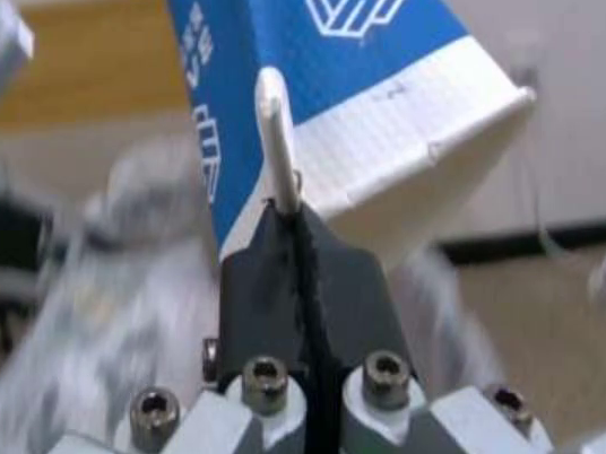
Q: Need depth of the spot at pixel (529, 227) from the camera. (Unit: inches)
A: Roughly 53.3in
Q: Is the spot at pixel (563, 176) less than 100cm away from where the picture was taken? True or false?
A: False
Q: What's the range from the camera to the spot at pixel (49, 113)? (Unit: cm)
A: Roughly 52.1cm
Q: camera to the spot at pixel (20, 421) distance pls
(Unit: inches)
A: Roughly 6.5in
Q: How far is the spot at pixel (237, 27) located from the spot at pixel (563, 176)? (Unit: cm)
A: Roughly 132.6cm
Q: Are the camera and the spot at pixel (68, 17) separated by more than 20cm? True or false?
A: True
